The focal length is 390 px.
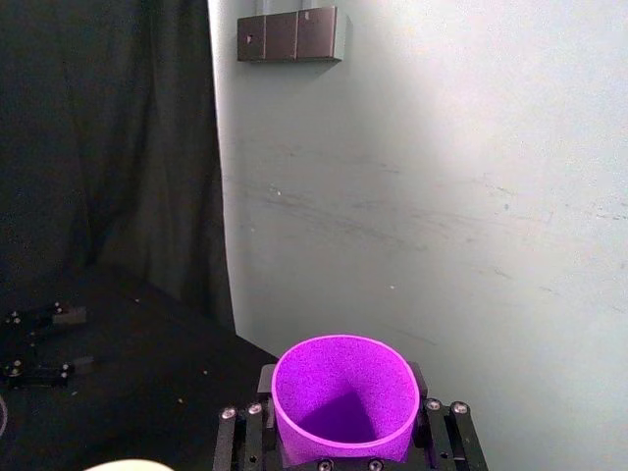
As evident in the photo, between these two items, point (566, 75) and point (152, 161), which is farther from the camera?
point (152, 161)

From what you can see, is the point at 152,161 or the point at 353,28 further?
the point at 152,161

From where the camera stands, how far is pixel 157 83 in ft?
2.890

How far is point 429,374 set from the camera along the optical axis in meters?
0.783

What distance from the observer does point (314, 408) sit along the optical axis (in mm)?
159

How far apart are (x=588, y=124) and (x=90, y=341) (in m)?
0.818

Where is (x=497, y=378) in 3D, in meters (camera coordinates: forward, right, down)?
(0.698, 0.336, 0.259)

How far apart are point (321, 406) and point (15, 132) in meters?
0.853

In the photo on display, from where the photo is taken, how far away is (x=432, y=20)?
64.0 centimetres

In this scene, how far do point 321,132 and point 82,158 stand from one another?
51.3 cm

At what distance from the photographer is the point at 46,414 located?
1.562 ft

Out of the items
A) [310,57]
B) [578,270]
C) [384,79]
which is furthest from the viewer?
[310,57]

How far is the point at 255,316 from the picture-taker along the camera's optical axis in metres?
1.084

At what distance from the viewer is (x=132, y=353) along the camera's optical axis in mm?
592

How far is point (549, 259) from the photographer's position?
0.608 metres

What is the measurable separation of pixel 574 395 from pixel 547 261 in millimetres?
229

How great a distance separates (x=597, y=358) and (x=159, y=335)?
0.701 metres

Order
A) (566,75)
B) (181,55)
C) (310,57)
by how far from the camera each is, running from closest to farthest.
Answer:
(566,75)
(310,57)
(181,55)

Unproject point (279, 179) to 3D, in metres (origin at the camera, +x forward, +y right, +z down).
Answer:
(0.918, -0.081, -0.135)

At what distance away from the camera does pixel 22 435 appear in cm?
45.0

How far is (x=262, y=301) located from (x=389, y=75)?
0.648 metres

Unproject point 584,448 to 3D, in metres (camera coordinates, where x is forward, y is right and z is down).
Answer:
(0.636, 0.449, 0.354)

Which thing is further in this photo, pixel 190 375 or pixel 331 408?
pixel 190 375
